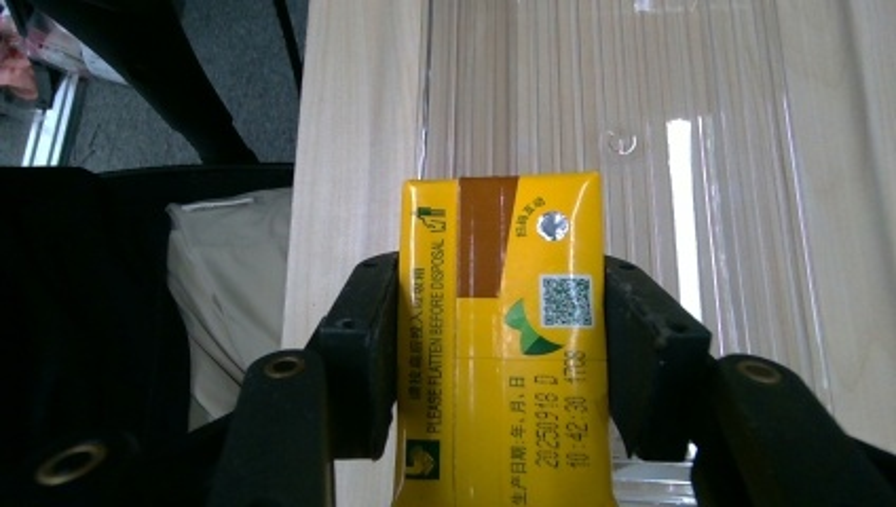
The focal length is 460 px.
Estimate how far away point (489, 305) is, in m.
0.073
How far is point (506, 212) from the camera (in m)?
0.075
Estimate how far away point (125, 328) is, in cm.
27.2
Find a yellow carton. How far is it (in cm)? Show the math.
Pixel: (501, 349)
Endpoints: (400, 340), (603, 340)
Span in pixels = 603 - 400 = 203 px
True span ≈ 3.2 cm
Depth = focal length · true span / span in pixels = 460 · 3.2 / 203 = 7.3 cm
